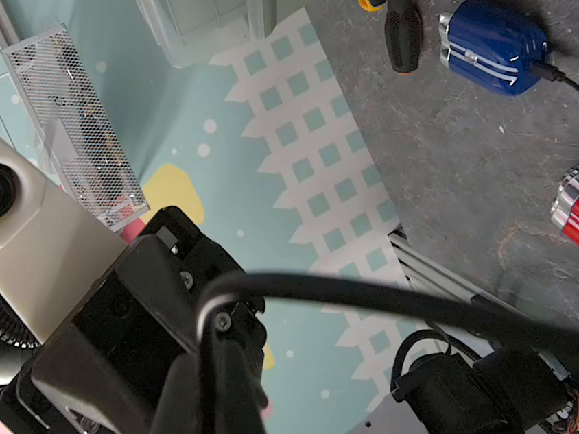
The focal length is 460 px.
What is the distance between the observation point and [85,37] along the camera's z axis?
646mm

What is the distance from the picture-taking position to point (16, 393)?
0.564 feet

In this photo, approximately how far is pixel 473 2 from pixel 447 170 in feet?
0.736

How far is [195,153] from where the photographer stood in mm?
727

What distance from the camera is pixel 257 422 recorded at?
81mm

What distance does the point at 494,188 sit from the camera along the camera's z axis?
0.471 meters

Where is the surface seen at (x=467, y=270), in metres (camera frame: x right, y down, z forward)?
(0.203, 0.052, 0.617)

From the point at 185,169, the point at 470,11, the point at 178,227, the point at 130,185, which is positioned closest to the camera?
the point at 178,227

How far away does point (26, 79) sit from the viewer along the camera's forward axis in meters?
0.503

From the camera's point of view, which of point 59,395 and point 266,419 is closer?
point 59,395

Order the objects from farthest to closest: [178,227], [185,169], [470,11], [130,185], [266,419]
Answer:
[266,419]
[185,169]
[130,185]
[470,11]
[178,227]

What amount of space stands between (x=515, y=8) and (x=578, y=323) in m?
0.268

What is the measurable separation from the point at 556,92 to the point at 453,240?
292mm

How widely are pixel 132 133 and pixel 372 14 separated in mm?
403

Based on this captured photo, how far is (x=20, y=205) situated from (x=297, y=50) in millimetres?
639

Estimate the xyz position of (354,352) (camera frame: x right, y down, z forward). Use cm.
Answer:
(9.8, 20.6, 86.8)

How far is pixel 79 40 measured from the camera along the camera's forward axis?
0.646 m

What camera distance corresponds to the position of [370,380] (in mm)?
884

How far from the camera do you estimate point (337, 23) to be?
0.583 metres

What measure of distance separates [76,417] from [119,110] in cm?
58.7

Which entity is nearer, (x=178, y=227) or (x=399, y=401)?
(x=178, y=227)

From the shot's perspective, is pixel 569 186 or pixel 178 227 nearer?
pixel 178 227

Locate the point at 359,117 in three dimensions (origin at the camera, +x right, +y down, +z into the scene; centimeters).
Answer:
(9.5, -13.6, 67.5)
